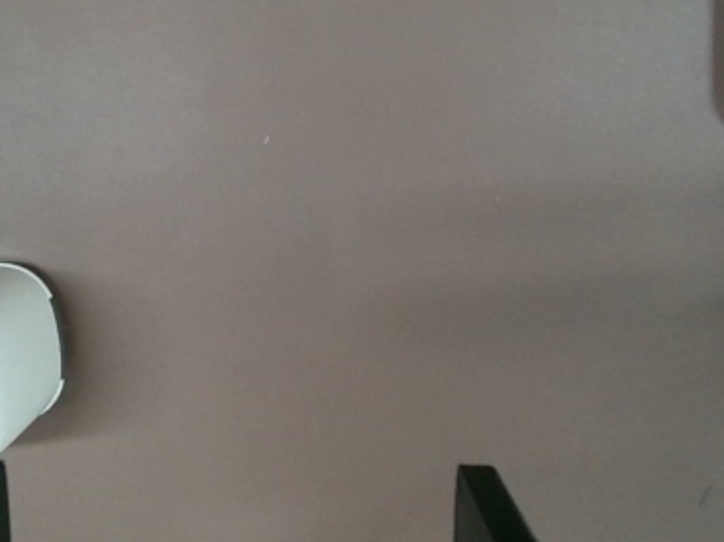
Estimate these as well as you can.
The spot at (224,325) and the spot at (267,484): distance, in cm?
roughly 14.5 cm
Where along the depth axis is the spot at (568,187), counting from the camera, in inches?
Looks like 25.7 in.
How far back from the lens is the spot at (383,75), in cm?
It's 62.3 cm away.
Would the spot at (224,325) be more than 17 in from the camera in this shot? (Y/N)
Y.
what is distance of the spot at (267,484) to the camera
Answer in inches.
Estimated at 26.2 in.
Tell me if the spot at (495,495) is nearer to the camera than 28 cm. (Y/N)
Y.
